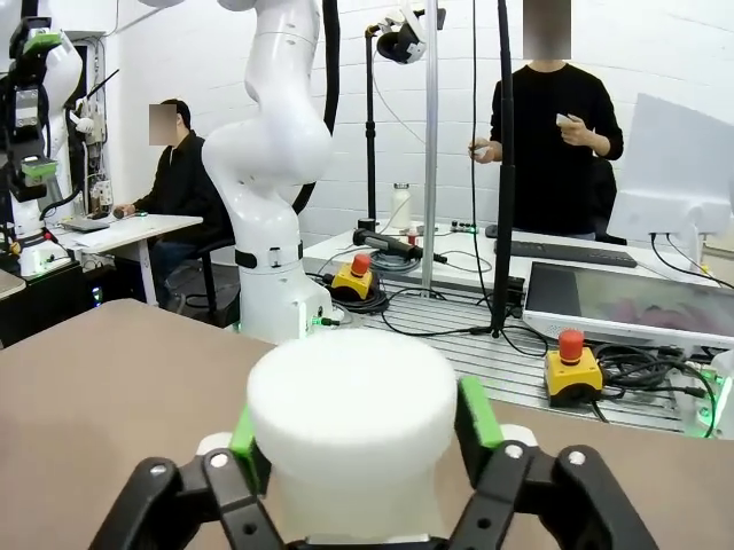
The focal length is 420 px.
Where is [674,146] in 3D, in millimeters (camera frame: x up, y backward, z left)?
(330, -762, -751)

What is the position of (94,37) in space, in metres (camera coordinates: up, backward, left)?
(2.708, -3.282, 2.977)

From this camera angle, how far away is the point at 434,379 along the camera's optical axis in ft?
0.323

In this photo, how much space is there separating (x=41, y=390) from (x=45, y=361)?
0.076 meters

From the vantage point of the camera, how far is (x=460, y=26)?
2.086m

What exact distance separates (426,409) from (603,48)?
2.635 metres

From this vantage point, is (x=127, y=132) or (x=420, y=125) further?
(x=127, y=132)

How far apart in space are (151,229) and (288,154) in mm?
1302

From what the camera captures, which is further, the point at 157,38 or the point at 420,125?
the point at 157,38

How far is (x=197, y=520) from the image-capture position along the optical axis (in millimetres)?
100

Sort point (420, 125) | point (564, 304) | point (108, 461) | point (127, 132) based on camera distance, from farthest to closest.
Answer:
point (127, 132) → point (420, 125) → point (564, 304) → point (108, 461)

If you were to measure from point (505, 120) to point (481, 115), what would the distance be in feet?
6.272

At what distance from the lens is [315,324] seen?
727 millimetres

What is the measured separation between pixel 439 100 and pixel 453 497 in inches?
95.88

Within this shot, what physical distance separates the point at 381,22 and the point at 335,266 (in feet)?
2.519

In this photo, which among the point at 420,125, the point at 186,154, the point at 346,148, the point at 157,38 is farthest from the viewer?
the point at 157,38

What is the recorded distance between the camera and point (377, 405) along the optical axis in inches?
3.58

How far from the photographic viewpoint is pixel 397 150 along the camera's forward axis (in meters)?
2.530

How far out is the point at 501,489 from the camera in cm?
8.7

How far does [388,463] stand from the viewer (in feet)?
0.270

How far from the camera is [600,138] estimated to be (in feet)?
3.713

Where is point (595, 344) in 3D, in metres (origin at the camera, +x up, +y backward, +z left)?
(-0.111, -0.660, -0.416)
